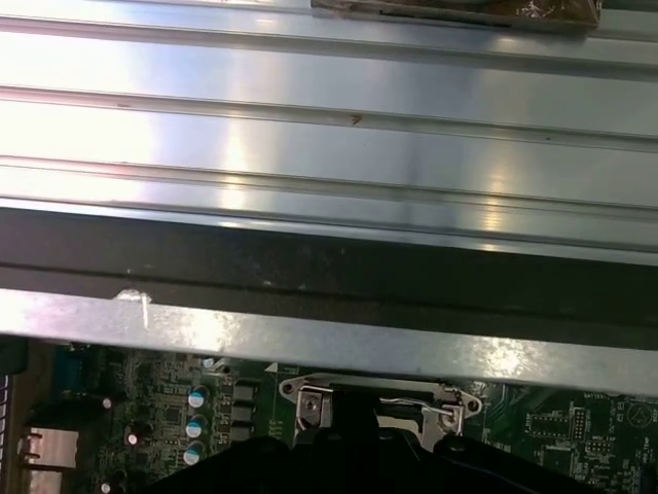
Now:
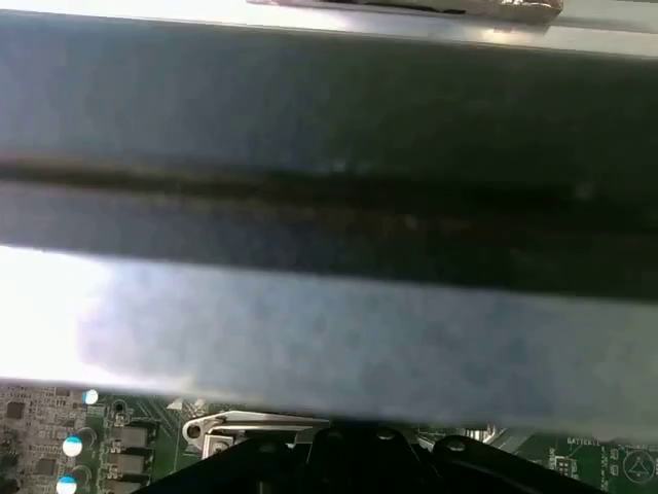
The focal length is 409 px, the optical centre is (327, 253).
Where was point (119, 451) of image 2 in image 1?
[229, 403]
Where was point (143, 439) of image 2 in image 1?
[251, 395]
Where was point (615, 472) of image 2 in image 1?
[620, 419]
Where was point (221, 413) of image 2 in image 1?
[309, 374]
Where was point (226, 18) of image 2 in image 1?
[296, 31]
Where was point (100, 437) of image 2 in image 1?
[213, 393]
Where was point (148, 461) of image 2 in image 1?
[253, 411]
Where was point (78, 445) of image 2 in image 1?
[200, 398]
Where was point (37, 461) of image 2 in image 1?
[164, 411]
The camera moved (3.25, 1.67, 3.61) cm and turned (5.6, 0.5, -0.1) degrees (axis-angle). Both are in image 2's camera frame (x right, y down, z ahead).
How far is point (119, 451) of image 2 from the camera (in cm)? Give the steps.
Same point in image 1: (229, 403)
Lens distortion: small
With the camera's turn undone = (229, 403) rotated by (-5.6, -0.5, 0.1) degrees = (221, 450)
Disparity in x = 221 − 119 = 102 px
Pixels from centre = 221 − 327 = -106 px
Depth = (focal length × move right − pixels from centre × move ahead) ÷ disparity = (409 × 3.25 − (-106) × 3.61) ÷ 102 = (1329.25 − (-382.66)) ÷ 102 = 1711.91 ÷ 102 = 16.8 cm
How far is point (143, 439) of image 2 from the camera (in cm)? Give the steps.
Same point in image 1: (251, 395)
Lens distortion: small
With the camera's turn undone = (251, 395) rotated by (-5.6, -0.5, 0.1) degrees = (244, 442)
Disparity in x = 244 − 143 = 101 px
Pixels from centre = 244 − 327 = -83 px
Depth = (focal length × move right − pixels from centre × move ahead) ÷ disparity = (409 × 3.25 − (-83) × 3.61) ÷ 101 = (1329.25 − (-299.63)) ÷ 101 = 1628.88 ÷ 101 = 16.1 cm
